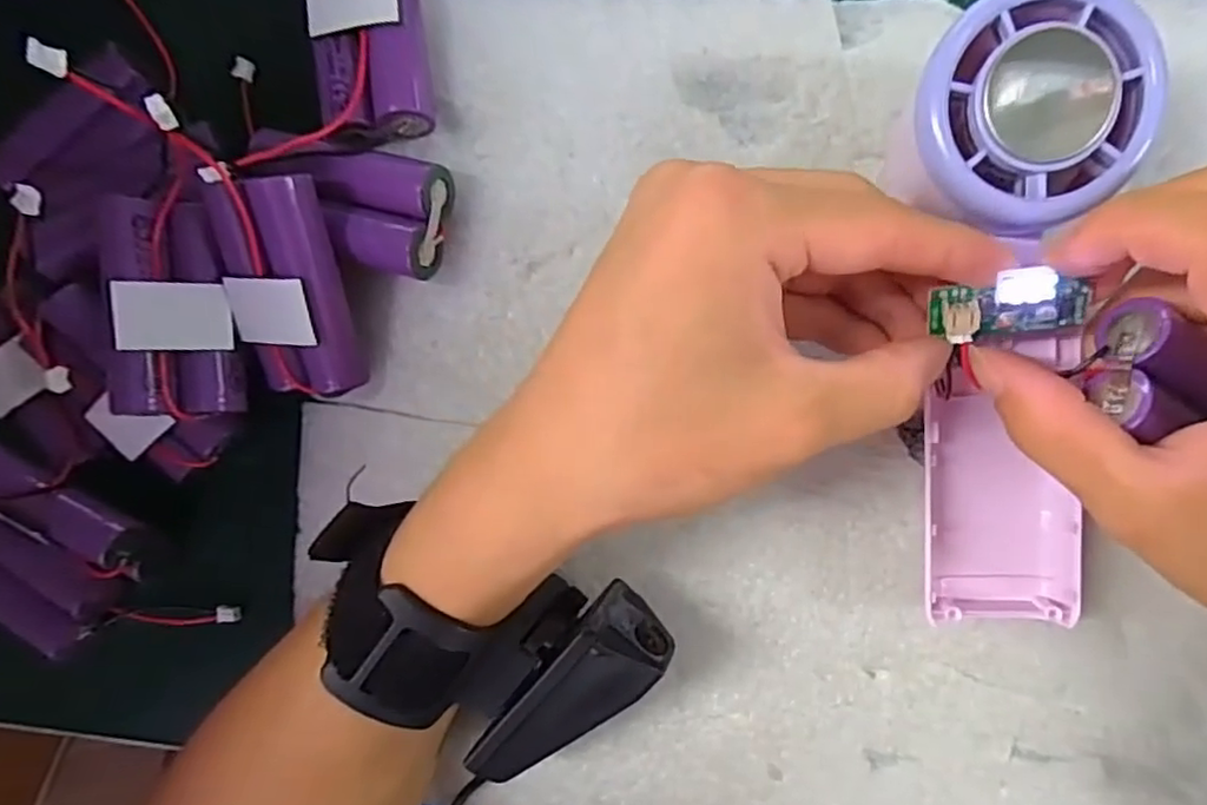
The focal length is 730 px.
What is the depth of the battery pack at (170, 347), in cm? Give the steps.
Edge pixels: (154, 199), (170, 412)
Real size ≈ 6.6 cm
Size in pixels = sqrt((170 - 154)^2 + (412 - 199)^2) = 214 px
Distance from the camera = focal length * real size / size in pixels = 730 * 6.6 / 214 = 22.5 cm
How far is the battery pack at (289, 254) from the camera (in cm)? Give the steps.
Edge pixels: (254, 176), (319, 397)
Real size ≈ 7.3 cm
Size in pixels = sqrt((319 - 254)^2 + (397 - 176)^2) = 230 px
Distance from the camera = focal length * real size / size in pixels = 730 * 7.3 / 230 = 23.2 cm
